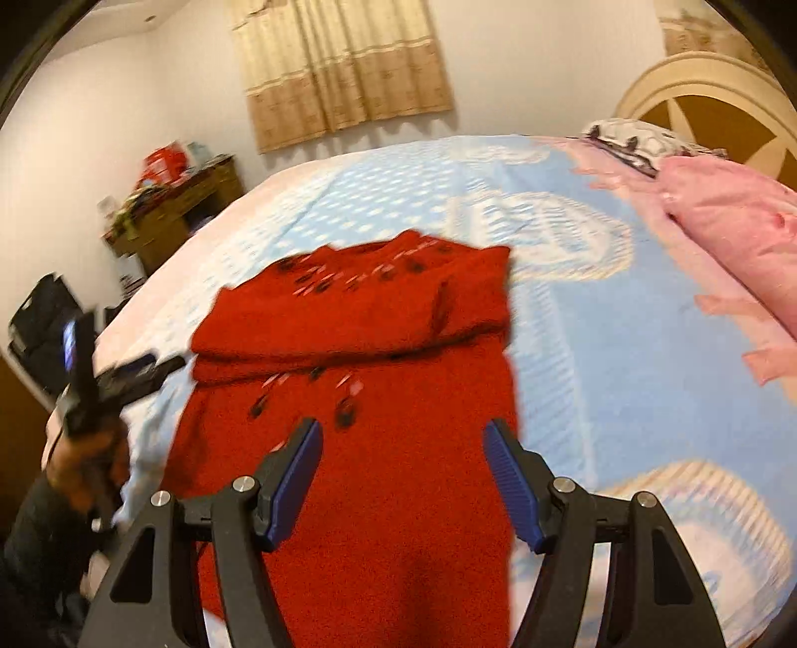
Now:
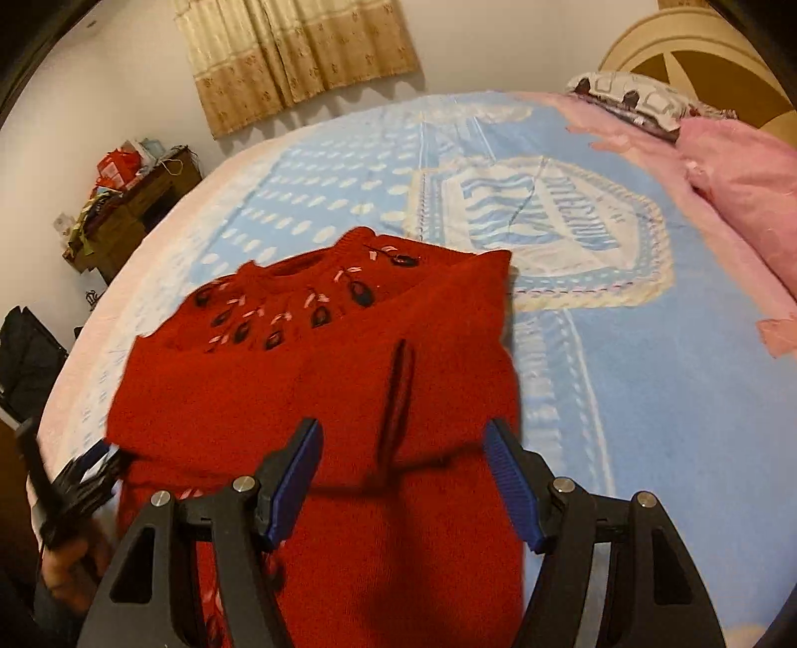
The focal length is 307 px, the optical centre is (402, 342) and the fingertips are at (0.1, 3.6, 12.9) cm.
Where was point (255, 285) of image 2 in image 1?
[333, 258]
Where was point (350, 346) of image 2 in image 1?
[407, 291]
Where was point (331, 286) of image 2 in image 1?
[394, 261]
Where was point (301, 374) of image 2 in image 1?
[371, 306]
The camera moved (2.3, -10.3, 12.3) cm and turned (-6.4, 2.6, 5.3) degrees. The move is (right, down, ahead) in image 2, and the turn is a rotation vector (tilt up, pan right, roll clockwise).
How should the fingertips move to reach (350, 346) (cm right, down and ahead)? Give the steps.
Same point in image 1: (407, 291)
Lens distortion: small
With the camera's turn undone = (407, 291) rotated by (6.4, -2.6, -5.3) degrees = (387, 255)
Parallax in y = 255 - 346 = -91 px
Pixels from centre = 255 - 342 = -87 px
Depth = (focal length × move down - pixels from centre × move ahead) / parallax = (307 × (-10.3) - (-87) × 12.3) / (-91) = (-3162.1 - (-1070.1)) / (-91) = -2092 / (-91) = 23.0 cm
Right of the camera = (x - centre x) × depth / focal length = (350 - 402) × 23.0 / 307 = -3.9 cm
Down from the camera = (y - centre y) × depth / focal length = (346 - 342) × 23.0 / 307 = 0.3 cm
Offset = (right, down, depth) - fingertips = (-3.9, 0.3, 23.0) - (0.1, 3.6, 12.9) = (-4.0, -3.3, 10.1) cm
Between the fingers? no
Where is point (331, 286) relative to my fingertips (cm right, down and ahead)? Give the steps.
Same point in image 1: (394, 261)
Lens distortion: small
With the camera's turn undone = (394, 261) rotated by (6.4, -2.6, -5.3) degrees = (370, 225)
Parallax in y = 225 - 286 = -61 px
Pixels from centre = 225 - 342 = -117 px
Depth = (focal length × move down - pixels from centre × move ahead) / parallax = (307 × (-10.3) - (-117) × 12.3) / (-61) = (-3162.1 - (-1439.1)) / (-61) = -1723 / (-61) = 28.2 cm
Right of the camera ≈ -6.7 cm
Down from the camera ≈ -5.3 cm
Offset = (right, down, depth) - fingertips = (-6.7, -5.3, 28.2) - (0.1, 3.6, 12.9) = (-6.8, -8.9, 15.3) cm
Between the fingers? no
